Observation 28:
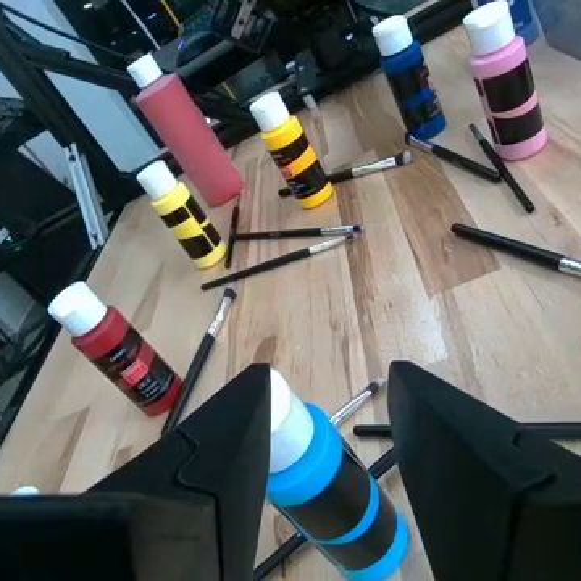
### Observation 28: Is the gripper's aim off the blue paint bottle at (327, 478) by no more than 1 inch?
no

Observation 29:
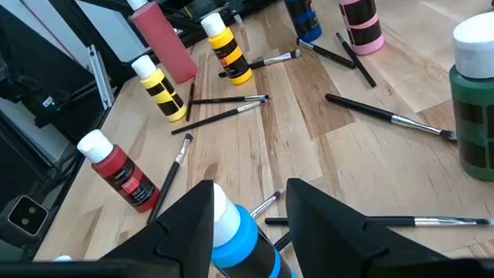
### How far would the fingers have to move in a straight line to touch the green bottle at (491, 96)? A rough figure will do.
6 inches

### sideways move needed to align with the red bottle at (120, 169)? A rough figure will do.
5 inches to the left

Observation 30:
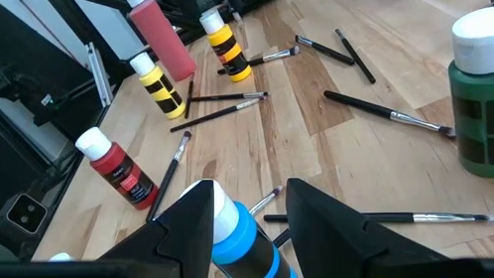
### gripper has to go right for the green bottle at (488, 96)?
yes

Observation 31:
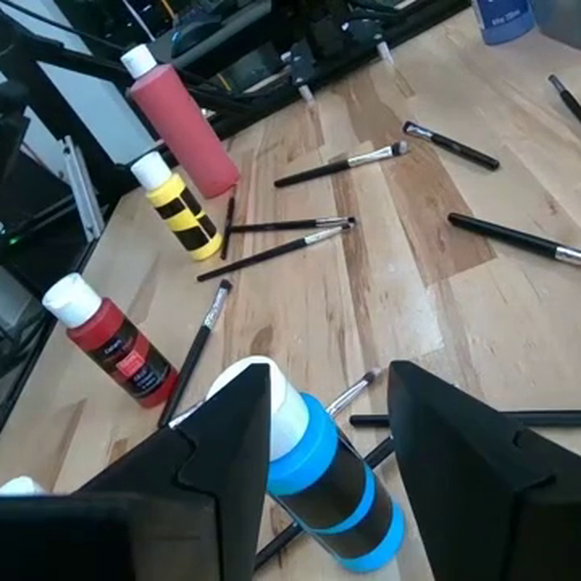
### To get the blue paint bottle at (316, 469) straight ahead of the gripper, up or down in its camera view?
down

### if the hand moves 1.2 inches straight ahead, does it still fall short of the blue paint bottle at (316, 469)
yes

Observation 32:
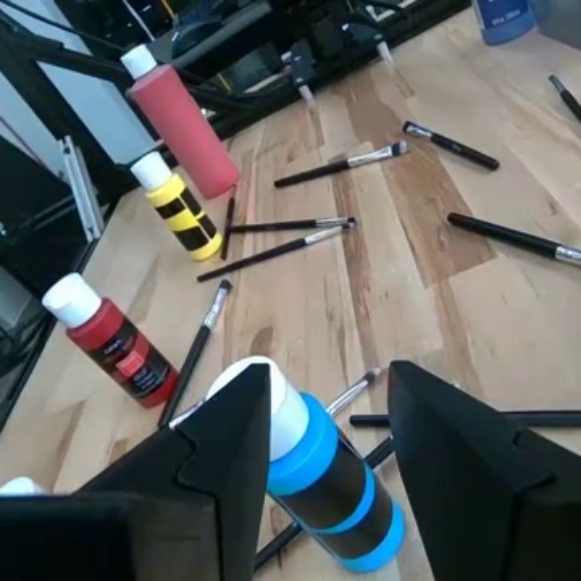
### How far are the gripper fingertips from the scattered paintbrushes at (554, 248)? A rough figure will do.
8 inches

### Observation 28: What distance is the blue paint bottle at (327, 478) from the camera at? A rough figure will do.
7 inches

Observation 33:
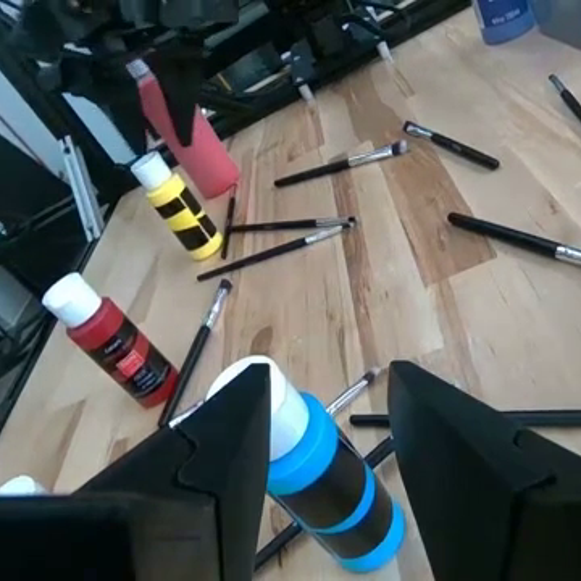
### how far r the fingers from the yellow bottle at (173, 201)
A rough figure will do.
14 inches

